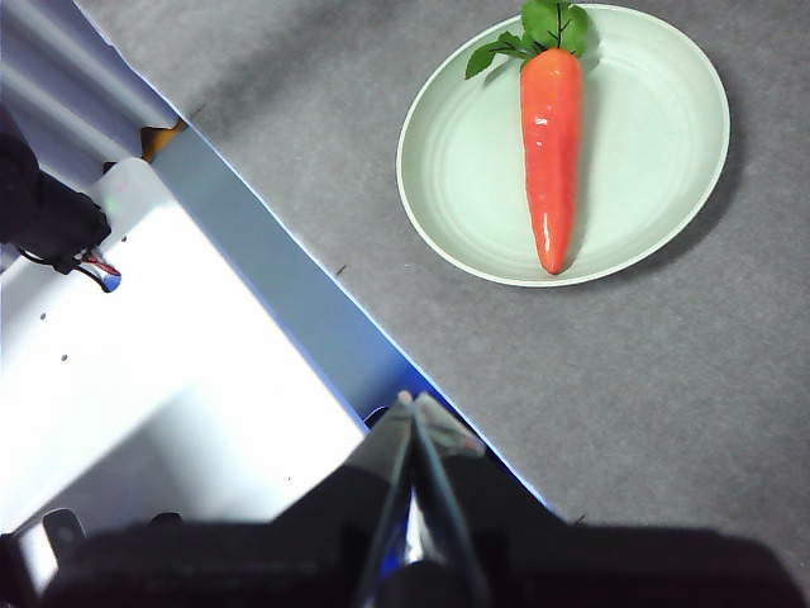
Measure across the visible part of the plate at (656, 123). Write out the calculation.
Actual size: about 19.7 cm
Edges: (398, 179), (727, 115)
Size in the image = sqrt((727 - 398)^2 + (179 - 115)^2) = 335 px
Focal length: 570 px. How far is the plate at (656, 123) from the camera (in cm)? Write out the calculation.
Distance from the camera = focal length * actual size / size in the image = 570 * 19.7 / 335 = 33.5 cm
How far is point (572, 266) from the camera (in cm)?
34.1
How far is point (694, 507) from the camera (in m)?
0.285
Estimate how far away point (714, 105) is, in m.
0.328
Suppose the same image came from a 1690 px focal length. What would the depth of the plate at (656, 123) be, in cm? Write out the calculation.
Distance from the camera = focal length * actual size / size in the image = 1690 * 19.7 / 335 = 99.4 cm
